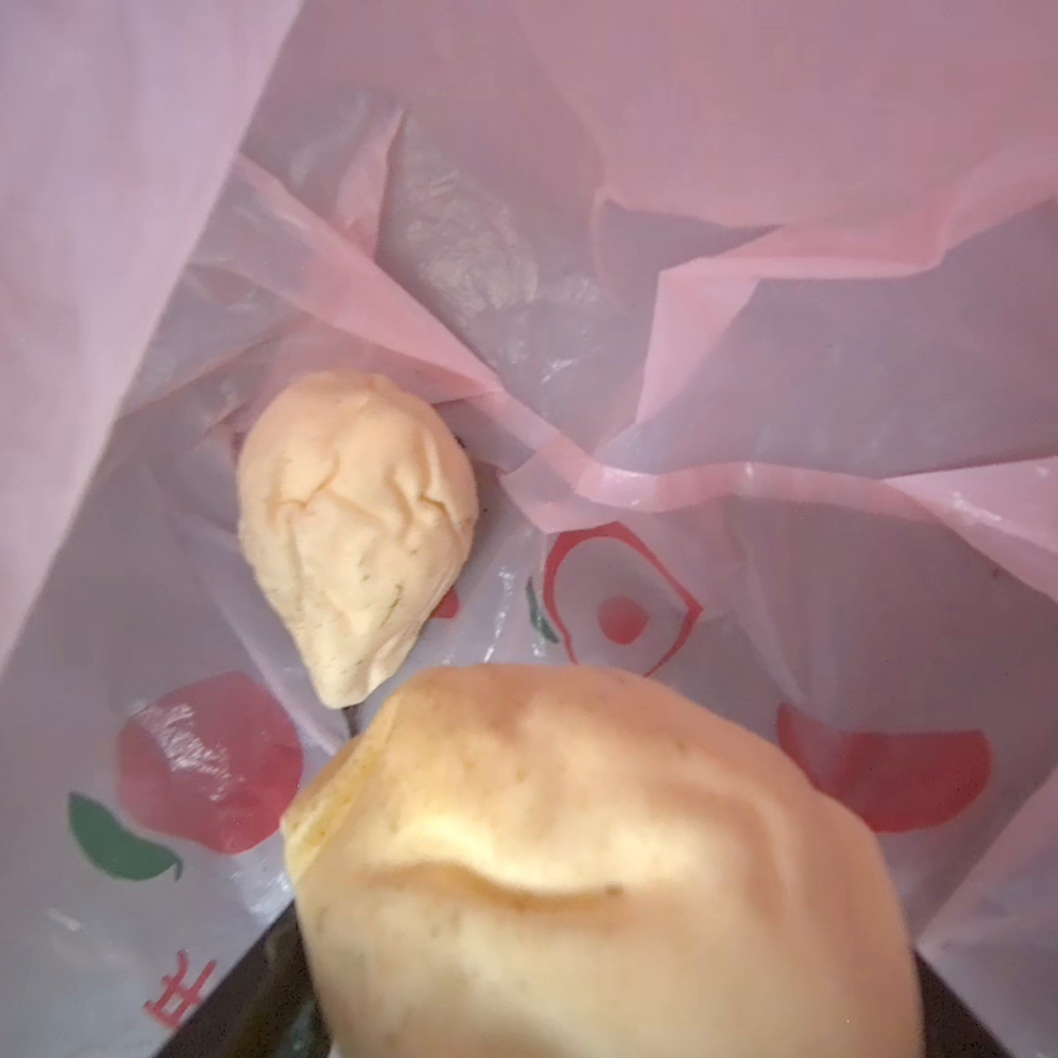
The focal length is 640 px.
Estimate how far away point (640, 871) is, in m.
0.067
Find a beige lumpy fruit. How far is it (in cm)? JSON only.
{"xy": [606, 927], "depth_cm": 6.5}
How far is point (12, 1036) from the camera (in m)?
0.198
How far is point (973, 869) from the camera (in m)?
0.178
